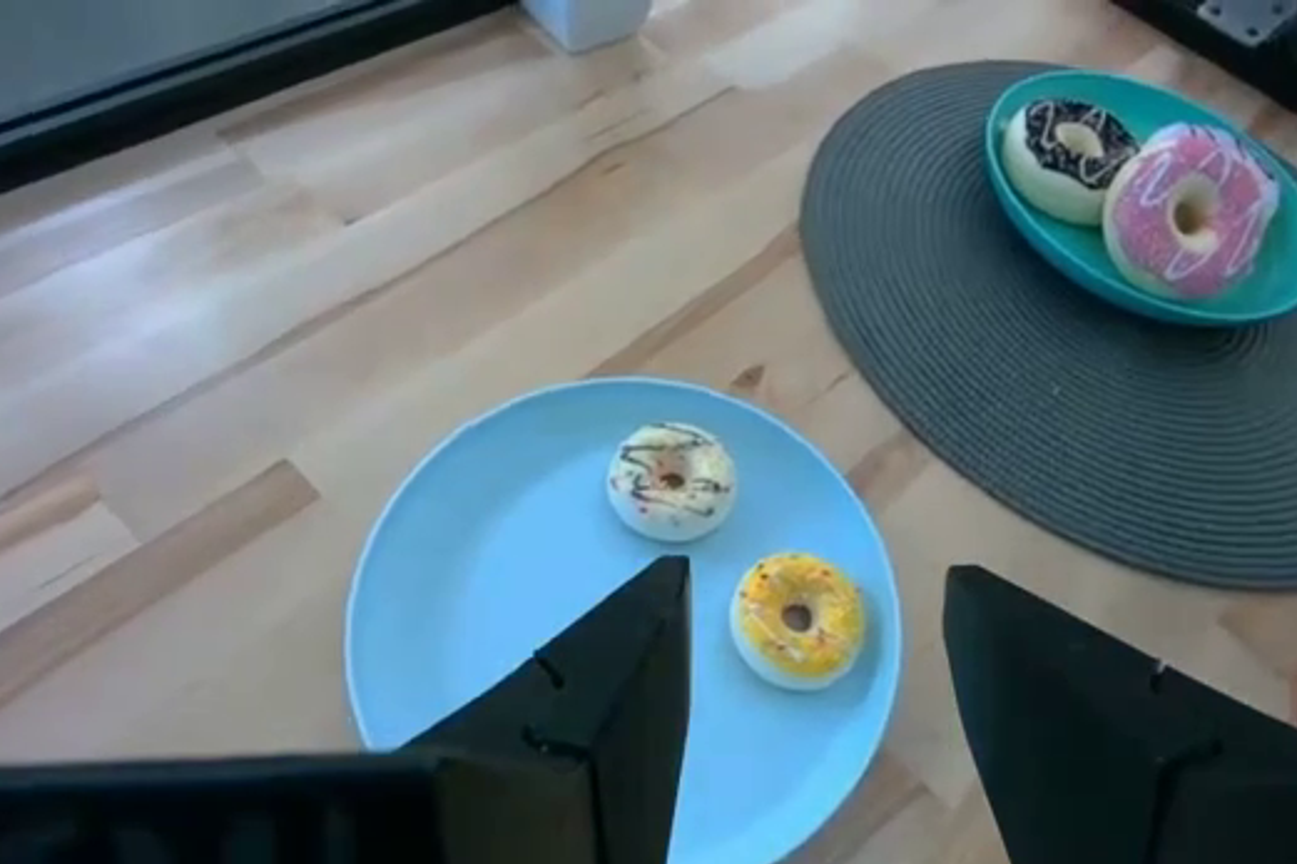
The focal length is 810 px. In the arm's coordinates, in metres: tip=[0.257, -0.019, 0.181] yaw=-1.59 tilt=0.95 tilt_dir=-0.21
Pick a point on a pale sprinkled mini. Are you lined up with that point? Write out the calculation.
Pale sprinkled mini: at (670, 479)
Spot straight below the gripper: (639, 820)
Gap right in the image ≈ 0.000 m
Gap up in the image ≈ 0.119 m
Image right, in the arm's axes = (cos(yaw), sin(yaw)) = (cos(-1.59), sin(-1.59)) = (-0.019, -1.000)
Image up, in the arm's axes = (-sin(yaw), cos(yaw)) = (1.000, -0.019)
Move = gap right × image right + gap up × image up = 0.000 × (-0.019, -1.000) + 0.119 × (1.000, -0.019) = (0.119, -0.002) m
Goal = tip + move = (0.257, -0.019) + (0.119, -0.002) = (0.376, -0.021) m
Distance to move = √(0.119² + (-0.002)²) = 0.119 m
Lined up (within 0.02 m)? 0.119 ≥ 0.02, so no
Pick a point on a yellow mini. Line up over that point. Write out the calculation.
Yellow mini: at (800, 618)
Spot straight below the gripper: (639, 820)
Gap right in the image ≈ 0.051 m
Gap up in the image ≈ 0.068 m
Image right, in the arm's axes = (cos(yaw), sin(yaw)) = (cos(-1.59), sin(-1.59)) = (-0.019, -1.000)
Image up, in the arm's axes = (-sin(yaw), cos(yaw)) = (1.000, -0.019)
Move = gap right × image right + gap up × image up = 0.051 × (-0.019, -1.000) + 0.068 × (1.000, -0.019) = (0.067, -0.052) m
Goal = tip + move = (0.257, -0.019) + (0.067, -0.052) = (0.324, -0.071) m
Distance to move = √(0.067² + (-0.052)²) = 0.085 m
Lined up before moving (within 0.02 m)? 0.085 ≥ 0.02, so no
